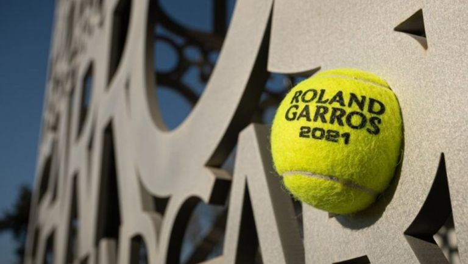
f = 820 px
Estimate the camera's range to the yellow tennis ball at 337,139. Maybe 0.377 m.
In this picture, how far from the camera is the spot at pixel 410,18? I'd estimate 0.400 m.
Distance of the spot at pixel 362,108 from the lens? 0.381 m or so.
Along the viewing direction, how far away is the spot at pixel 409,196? Looks like 0.385 m.
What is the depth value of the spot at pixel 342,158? 0.379 m.
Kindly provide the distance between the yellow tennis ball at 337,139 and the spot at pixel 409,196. Roughly 0.044 m in a straight line.
